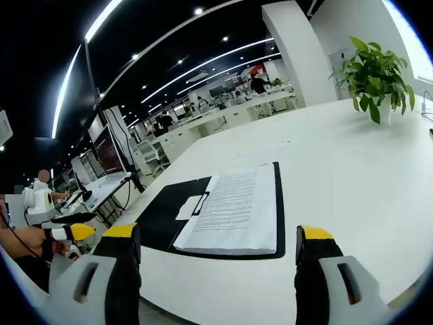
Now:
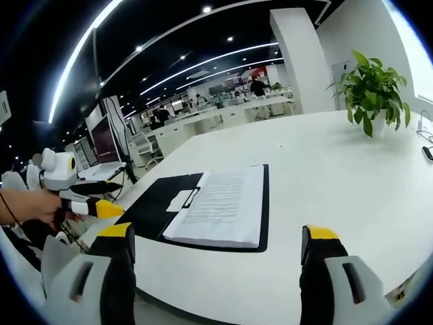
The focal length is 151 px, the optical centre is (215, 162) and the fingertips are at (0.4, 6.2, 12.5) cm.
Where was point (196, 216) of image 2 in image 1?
[207, 224]
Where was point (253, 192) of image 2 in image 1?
[265, 193]
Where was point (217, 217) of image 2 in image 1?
[230, 223]
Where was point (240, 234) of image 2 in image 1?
[255, 240]
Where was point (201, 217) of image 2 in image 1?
[213, 224]
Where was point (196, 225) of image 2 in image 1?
[208, 233]
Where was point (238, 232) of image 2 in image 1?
[253, 238]
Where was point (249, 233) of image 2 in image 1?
[265, 238]
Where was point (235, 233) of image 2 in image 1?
[250, 239]
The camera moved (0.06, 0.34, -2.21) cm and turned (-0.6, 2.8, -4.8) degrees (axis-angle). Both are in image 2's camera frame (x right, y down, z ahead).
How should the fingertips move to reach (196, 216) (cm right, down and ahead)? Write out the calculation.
Same point in image 1: (207, 224)
Lens distortion: small
With the camera's turn undone = (207, 224) rotated by (0.6, -2.8, 4.8) degrees = (195, 221)
Shift in y = 221 − 216 = 5 px, too small to triangulate
Depth ≈ 34.6 cm
Right of the camera ≈ -4.5 cm
Down from the camera ≈ 13.1 cm
From the fingertips = (right, down, depth) − fingertips = (-4.5, 13.1, 34.6) − (0.4, 6.2, 12.5) = (-4.9, 6.9, 22.1) cm
Would the fingertips close on that exact spot? no
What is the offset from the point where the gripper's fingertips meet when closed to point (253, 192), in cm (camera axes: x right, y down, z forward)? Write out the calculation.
Same point in image 1: (265, 193)
Lens distortion: small
With the camera's turn undone = (265, 193) rotated by (0.6, -2.8, 4.8) degrees = (254, 195)
Shift in y = 195 − 192 = 3 px, too small to triangulate
Depth ≈ 36.7 cm
Right of the camera ≈ 9.7 cm
Down from the camera ≈ 7.6 cm
From the fingertips = (right, down, depth) − fingertips = (9.7, 7.6, 36.7) − (0.4, 6.2, 12.5) = (9.3, 1.4, 24.2) cm
Would the fingertips close on that exact spot? no
